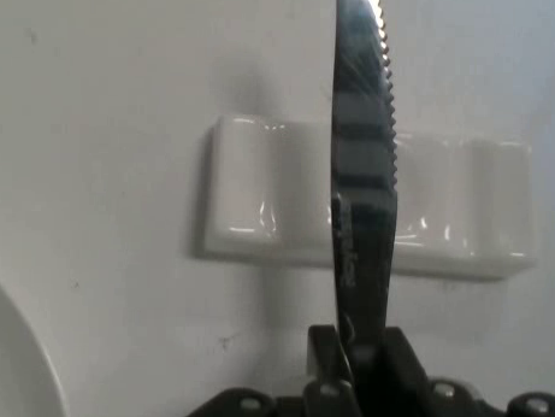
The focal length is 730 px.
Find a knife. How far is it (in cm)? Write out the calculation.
Pixel: (364, 200)
Endpoints: (331, 164), (394, 164)
Size in pixels = 394 − 331 = 63 px
Real size ≈ 1.4 cm
Depth = focal length × real size / size in pixels = 730 × 1.4 / 63 = 16.2 cm
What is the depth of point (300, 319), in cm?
22.7
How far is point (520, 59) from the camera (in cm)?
24.5
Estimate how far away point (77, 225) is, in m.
0.23
